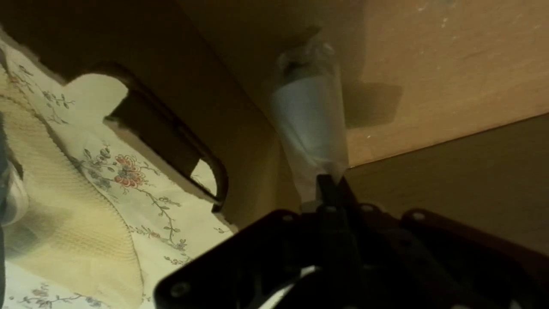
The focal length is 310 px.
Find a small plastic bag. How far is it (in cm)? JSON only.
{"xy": [307, 100], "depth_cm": 16.8}
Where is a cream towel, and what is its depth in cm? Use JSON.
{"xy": [69, 243], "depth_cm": 38.2}
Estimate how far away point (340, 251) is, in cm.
9.4
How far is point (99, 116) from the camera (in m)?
0.277
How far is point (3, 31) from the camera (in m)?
0.111
